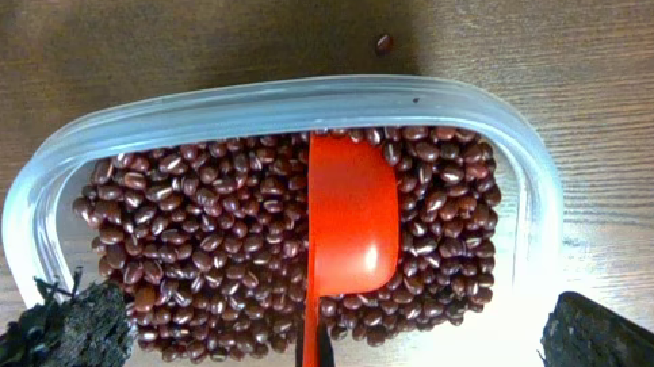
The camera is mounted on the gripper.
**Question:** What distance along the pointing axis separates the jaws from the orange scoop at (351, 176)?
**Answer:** 50 mm

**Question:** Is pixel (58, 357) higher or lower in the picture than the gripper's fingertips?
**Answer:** lower

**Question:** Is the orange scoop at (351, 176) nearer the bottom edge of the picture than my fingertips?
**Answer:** no

